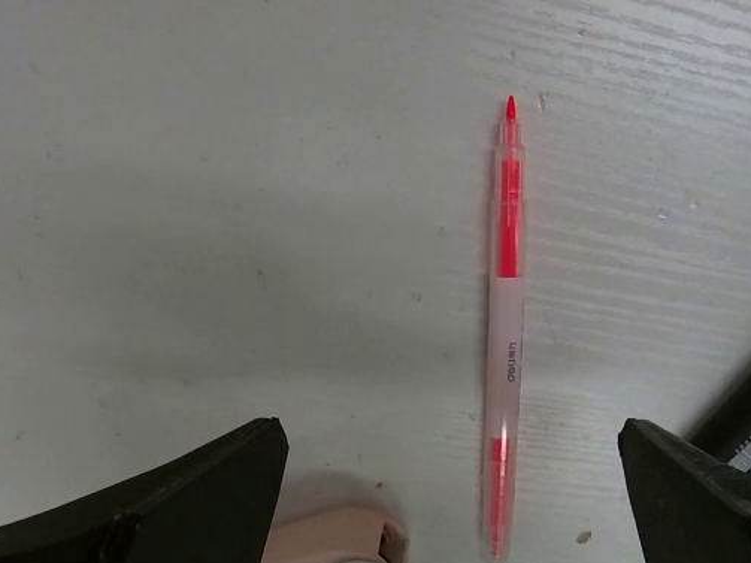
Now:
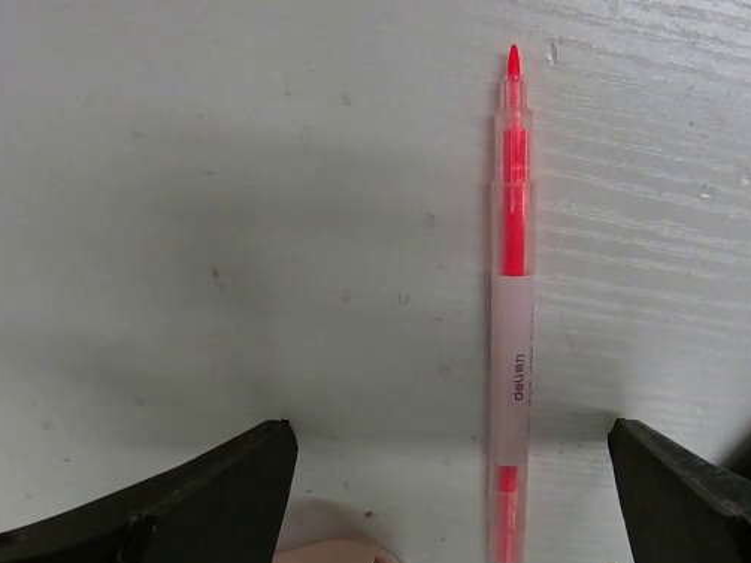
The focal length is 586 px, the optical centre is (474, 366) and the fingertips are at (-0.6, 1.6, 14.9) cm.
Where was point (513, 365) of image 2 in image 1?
[506, 352]
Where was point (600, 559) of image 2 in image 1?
[578, 527]
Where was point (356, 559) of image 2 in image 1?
[368, 523]
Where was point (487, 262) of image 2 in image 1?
[487, 266]
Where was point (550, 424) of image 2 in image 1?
[536, 404]
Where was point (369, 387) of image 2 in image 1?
[384, 372]
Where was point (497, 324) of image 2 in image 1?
[494, 318]
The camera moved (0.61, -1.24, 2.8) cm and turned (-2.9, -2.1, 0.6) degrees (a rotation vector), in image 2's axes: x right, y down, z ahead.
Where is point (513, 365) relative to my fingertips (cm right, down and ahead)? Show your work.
Match in image 1: (506, 352)
Lens distortion: small
Without the rotation = (506, 352) rotated by (2.9, 2.1, -0.6) degrees = (527, 322)
Parallax in y = 322 - 365 = -43 px
Pixels from centre = 322 - 366 = -44 px
Depth = (focal length * move down - pixels from centre * move ahead) / parallax = (586 * (-1.24) - (-44) * 2.8) / (-43) = (-726.64 - (-123.2)) / (-43) = -603.44 / (-43) = 14.0 cm
Right of the camera = (x - centre x) * depth / focal length = (513 - 474) * 14.0 / 586 = 0.9 cm
Down from the camera = (y - centre y) * depth / focal length = (365 - 366) * 14.0 / 586 = 0.0 cm
From the fingertips = (right, down, depth) - fingertips = (0.9, 0.0, 14.0) - (-0.6, 1.6, 14.9) = (1.5, -1.6, -0.9) cm
Between the fingers? maybe
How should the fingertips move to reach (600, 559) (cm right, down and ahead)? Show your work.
Match in image 1: (578, 527)
Lens distortion: small
Without the rotation = (578, 527) rotated by (2.9, 2.1, -0.6) degrees = (600, 495)
Parallax in y = 495 - 559 = -64 px
Pixels from centre = 495 - 366 = 129 px
Depth = (focal length * move down - pixels from centre * move ahead) / parallax = (586 * (-1.24) - 129 * 2.8) / (-64) = (-726.64 - 361.2) / (-64) = -1087.84 / (-64) = 17.0 cm
Right of the camera = (x - centre x) * depth / focal length = (600 - 474) * 17.0 / 586 = 3.7 cm
Down from the camera = (y - centre y) * depth / focal length = (559 - 366) * 17.0 / 586 = 5.6 cm
From the fingertips = (right, down, depth) - fingertips = (3.7, 5.6, 17.0) - (-0.6, 1.6, 14.9) = (4.3, 4.0, 2.1) cm
Between the fingers? no
